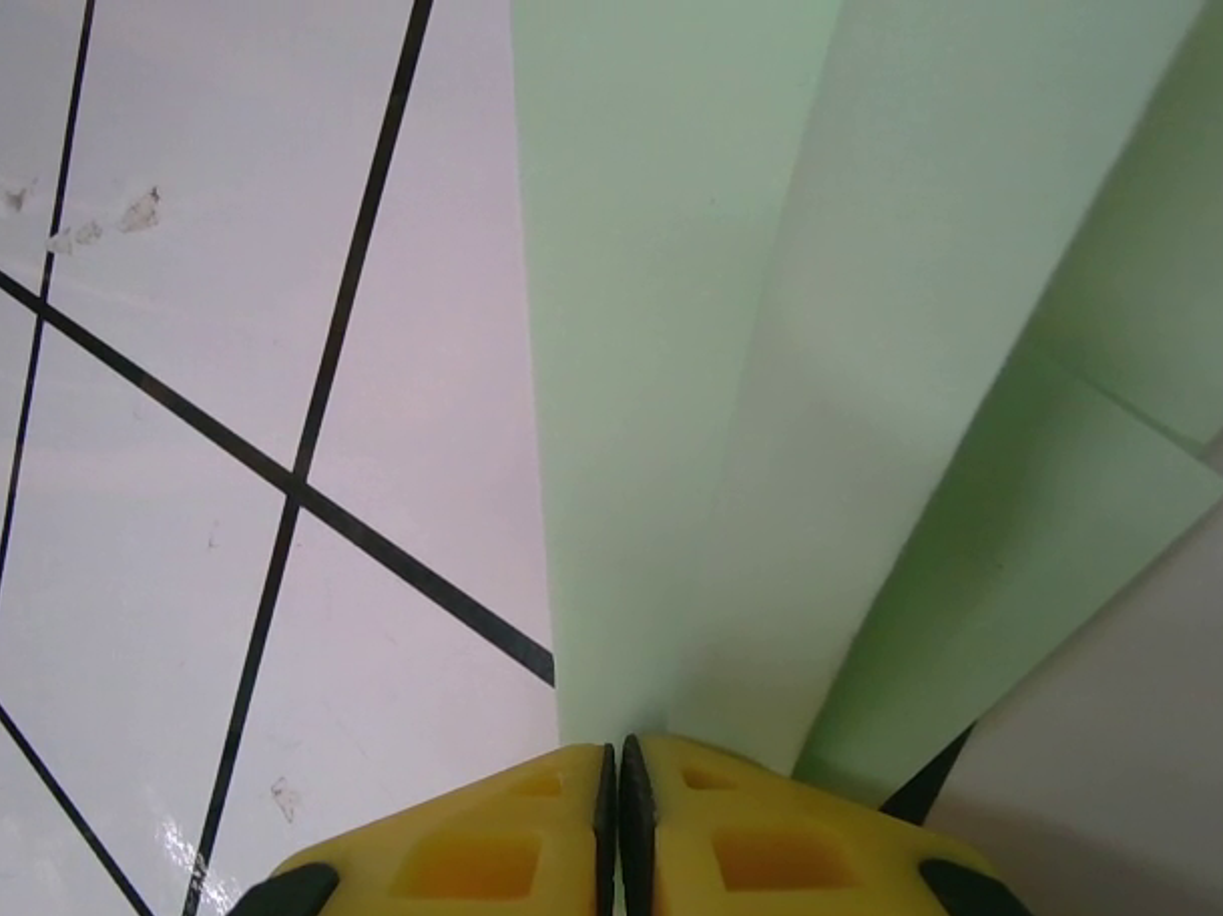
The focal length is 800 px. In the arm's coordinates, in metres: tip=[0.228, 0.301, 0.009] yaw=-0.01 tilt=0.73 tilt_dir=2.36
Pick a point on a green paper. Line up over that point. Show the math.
Green paper: at (1143, 312)
Going straight down, the gripper lands at: (627, 783)
Error right in the image ≈ 0.053 m
Error up in the image ≈ 0.048 m
Image right, in the arm's axes = (cos(yaw), sin(yaw)) = (cos(-0.01), sin(-0.01)) = (1.000, -0.010)
Image up, in the arm's axes = (-sin(yaw), cos(yaw)) = (0.010, 1.000)
Move = error right × image right + error up × image up = 0.053 × (1.000, -0.010) + 0.048 × (0.010, 1.000) = (0.053, 0.047) m
New position = tip + move = (0.228, 0.301) + (0.053, 0.047) = (0.281, 0.348) m
Distance to move = √(0.053² + 0.047²) = 0.071 m
Already lined up (within 0.02 m)? 0.071 ≥ 0.02, so no
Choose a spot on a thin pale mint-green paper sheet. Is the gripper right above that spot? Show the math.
Thin pale mint-green paper sheet: at (968, 129)
Going straight down, the gripper lands at: (627, 783)
Error right in the image ≈ 0.040 m
Error up in the image ≈ 0.064 m
Image right, in the arm's axes = (cos(yaw), sin(yaw)) = (cos(-0.01), sin(-0.01)) = (1.000, -0.010)
Image up, in the arm's axes = (-sin(yaw), cos(yaw)) = (0.010, 1.000)
Move = error right × image right + error up × image up = 0.040 × (1.000, -0.010) + 0.064 × (0.010, 1.000) = (0.041, 0.064) m
New position = tip + move = (0.228, 0.301) + (0.041, 0.064) = (0.269, 0.365) m
Distance to move = √(0.041² + 0.064²) = 0.076 m
Lined up (within 0.02 m)? 0.076 ≥ 0.02, so no
